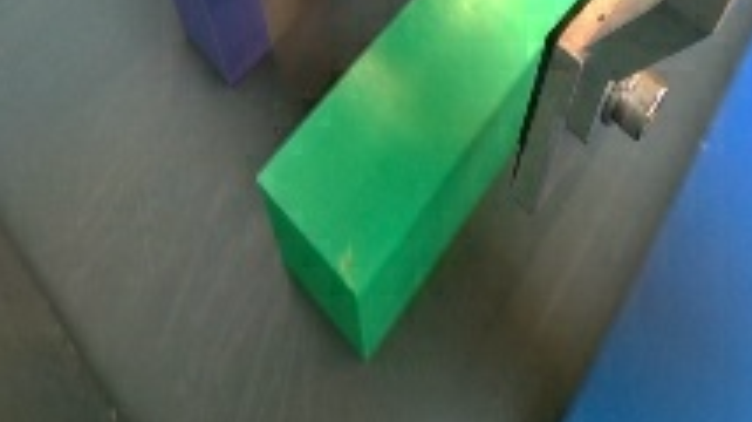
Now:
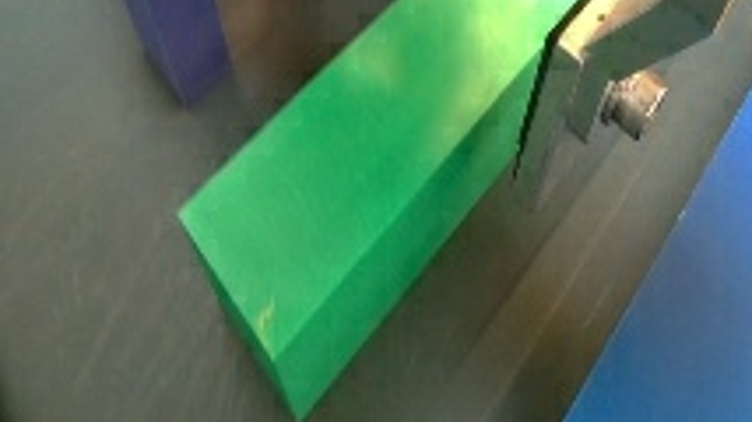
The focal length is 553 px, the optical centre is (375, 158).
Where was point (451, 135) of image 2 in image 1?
[495, 91]
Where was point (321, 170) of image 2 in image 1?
[382, 130]
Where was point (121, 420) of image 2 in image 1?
[203, 372]
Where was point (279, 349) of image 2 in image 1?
[360, 289]
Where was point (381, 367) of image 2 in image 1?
[435, 306]
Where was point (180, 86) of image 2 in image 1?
[228, 68]
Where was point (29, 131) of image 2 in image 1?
[87, 121]
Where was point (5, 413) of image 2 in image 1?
[96, 374]
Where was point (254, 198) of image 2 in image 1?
[324, 159]
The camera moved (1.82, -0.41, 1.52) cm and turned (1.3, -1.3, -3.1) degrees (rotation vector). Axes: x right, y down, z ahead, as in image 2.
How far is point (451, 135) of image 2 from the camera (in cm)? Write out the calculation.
Match in image 1: (495, 91)
Lens distortion: small, but non-square pixels can throw off triangulation
Depth by eye ≈ 13.6 cm
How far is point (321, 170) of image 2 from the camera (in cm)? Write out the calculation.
Match in image 1: (382, 130)
Lens distortion: small
Corrected for the turn = (382, 130) rotated by (-1.3, 1.3, 3.1) degrees = (396, 143)
Parallax in x = 396 - 321 = 75 px
Pixels from centre = 396 - 375 = 21 px
Depth = (focal length × move right - pixels from centre × move ahead) / parallax = (553 × 1.82 - 21 × 1.52) / 75 = (1006.46 - 31.92) / 75 = 974.54 / 75 = 13.0 cm
